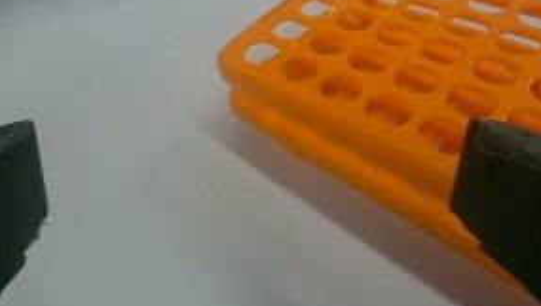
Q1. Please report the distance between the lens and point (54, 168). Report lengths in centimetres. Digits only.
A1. 22.4

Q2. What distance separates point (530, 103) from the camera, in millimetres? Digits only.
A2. 167

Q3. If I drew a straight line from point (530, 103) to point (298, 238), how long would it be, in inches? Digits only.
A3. 4.1

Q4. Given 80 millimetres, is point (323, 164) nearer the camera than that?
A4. No

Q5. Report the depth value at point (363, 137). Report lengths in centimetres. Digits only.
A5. 16.7

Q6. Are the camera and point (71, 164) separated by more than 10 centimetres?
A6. Yes

